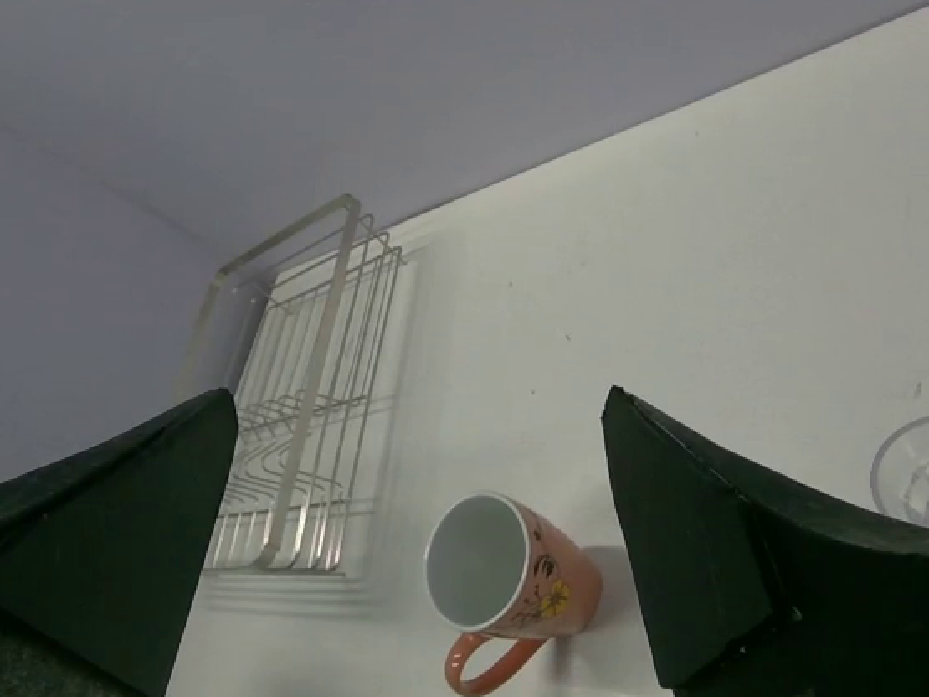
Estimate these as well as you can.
Operator: Determine whether the terracotta mug is positioned to the right of the gripper in the frame. True or false?
Robot: True
Operator: How far must the jaws travel forward to reach the level of the terracotta mug? Report lengths in metres. A rough figure will do. Leave out the unit.
Robot: 0.04
